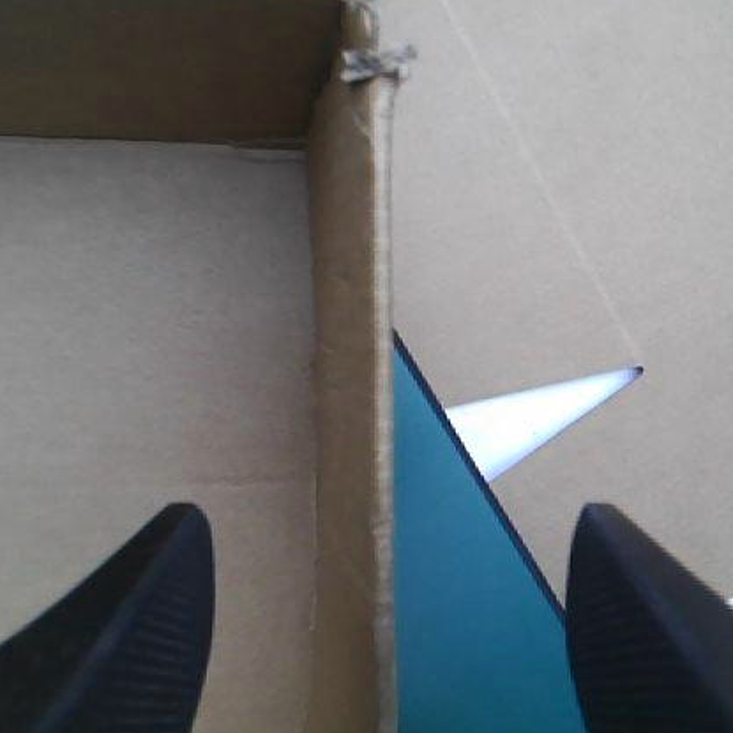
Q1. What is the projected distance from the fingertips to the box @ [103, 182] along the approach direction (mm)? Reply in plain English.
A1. In the pointing direction, the distance still to close between the jaws and the box @ [103, 182] is 134 millimetres.

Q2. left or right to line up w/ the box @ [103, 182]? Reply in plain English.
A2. Relative to my fingers, the box @ [103, 182] is on my left.

